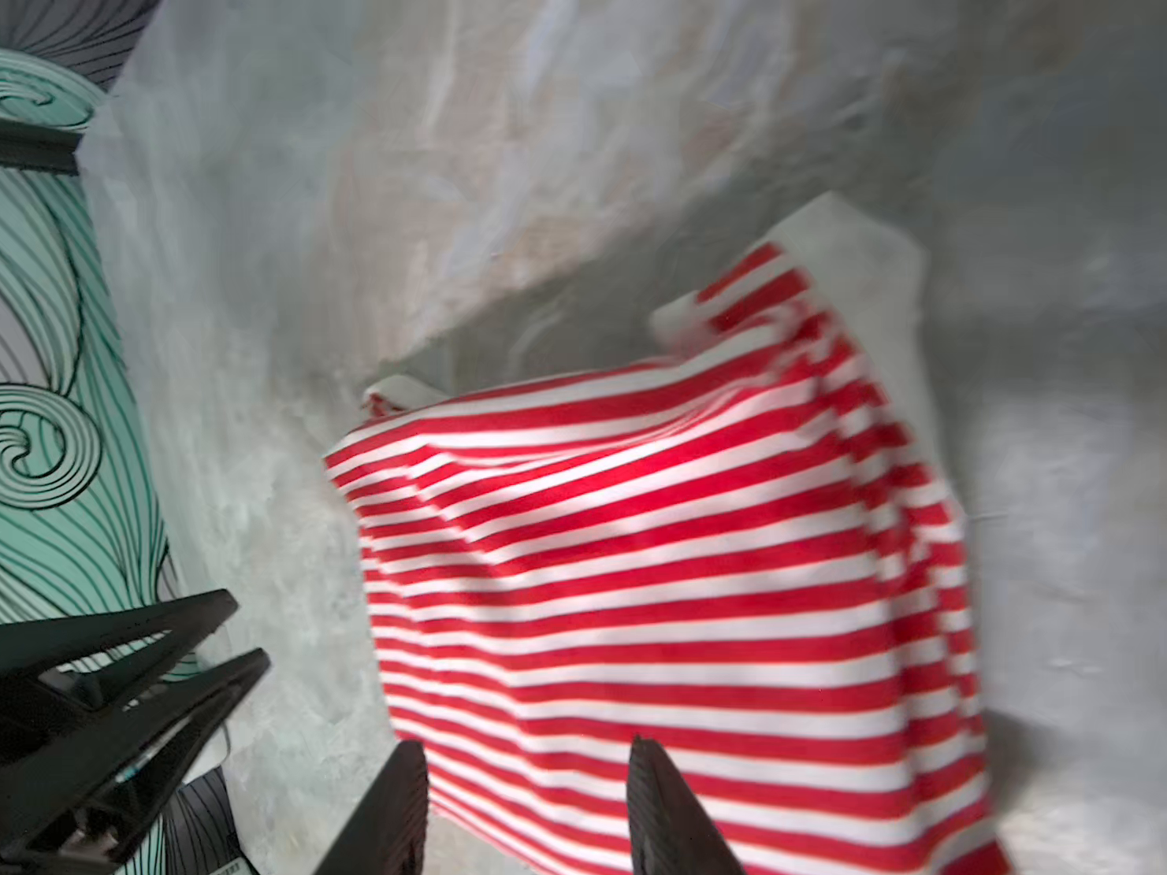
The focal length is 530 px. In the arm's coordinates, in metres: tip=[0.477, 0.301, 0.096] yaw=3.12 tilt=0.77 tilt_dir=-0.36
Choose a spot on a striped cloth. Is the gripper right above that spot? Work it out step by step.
Striped cloth: at (663, 549)
Going straight down, the gripper lands at: (673, 631)
Error right in the picture ≈ -0.006 m
Error up in the picture ≈ 0.018 m
Picture right, in the arm's axes = (cos(yaw), sin(yaw)) = (cos(3.12), sin(3.12)) = (-1.000, 0.022)
Picture up, in the arm's axes = (-sin(yaw), cos(yaw)) = (-0.022, -1.000)
Move = error right × picture right + error up × picture up = -0.006 × (-1.000, 0.022) + 0.018 × (-0.022, -1.000) = (0.006, -0.018) m
Goal = tip + move = (0.477, 0.301) + (0.006, -0.018) = (0.483, 0.283) m
Distance to move = √(0.006² + (-0.018)²) = 0.019 m
Lined up (within 0.02 m)? 0.019 < 0.02, so yes
